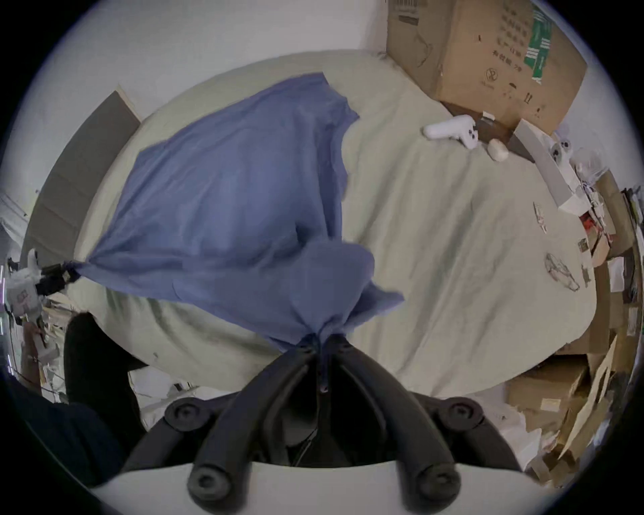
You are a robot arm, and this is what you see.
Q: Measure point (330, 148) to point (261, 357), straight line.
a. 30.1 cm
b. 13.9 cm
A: a
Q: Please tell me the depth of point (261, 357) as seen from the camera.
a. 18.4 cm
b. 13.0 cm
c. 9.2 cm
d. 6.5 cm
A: a
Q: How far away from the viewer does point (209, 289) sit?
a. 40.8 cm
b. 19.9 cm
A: b
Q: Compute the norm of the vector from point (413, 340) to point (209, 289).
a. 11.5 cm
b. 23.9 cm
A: b
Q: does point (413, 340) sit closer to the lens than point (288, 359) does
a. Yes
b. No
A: b
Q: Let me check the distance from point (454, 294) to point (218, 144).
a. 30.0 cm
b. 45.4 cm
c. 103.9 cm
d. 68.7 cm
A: b
